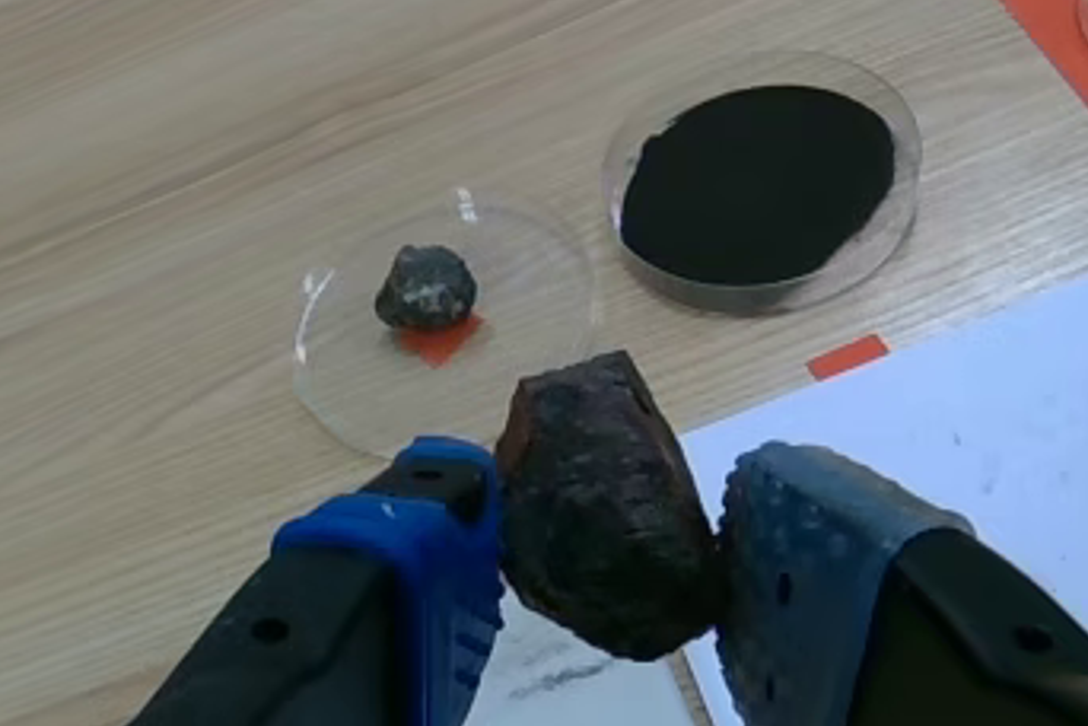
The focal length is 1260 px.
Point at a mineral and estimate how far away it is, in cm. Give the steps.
Pixel: (606, 517)
Edge pixels: (499, 554), (692, 478)
Span in the image = √((692 - 499)² + (554 - 478)²) = 207 px
Actual span ≈ 2.4 cm
Distance = focal length · actual span / span in the image = 1260 · 2.4 / 207 = 14.6 cm
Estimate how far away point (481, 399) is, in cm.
34.6
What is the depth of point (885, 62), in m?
0.368
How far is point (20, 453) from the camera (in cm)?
38.3
